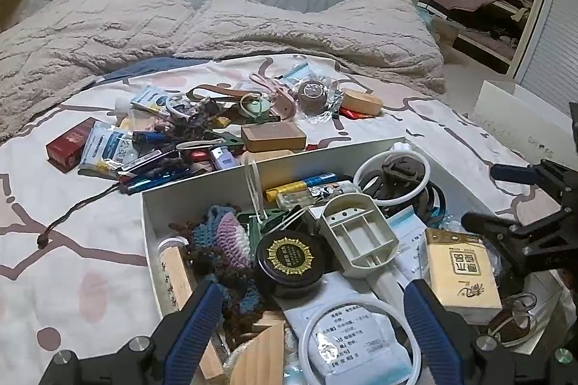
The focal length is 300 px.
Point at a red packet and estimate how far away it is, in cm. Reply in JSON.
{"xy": [69, 148], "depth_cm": 27.0}
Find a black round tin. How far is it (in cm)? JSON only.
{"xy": [289, 262], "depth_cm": 19.4}
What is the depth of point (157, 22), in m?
0.545
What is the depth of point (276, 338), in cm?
16.8
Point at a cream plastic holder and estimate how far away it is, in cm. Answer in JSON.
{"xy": [358, 236], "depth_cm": 22.4}
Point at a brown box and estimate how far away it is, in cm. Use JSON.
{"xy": [272, 136], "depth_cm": 35.1}
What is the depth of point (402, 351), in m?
0.177
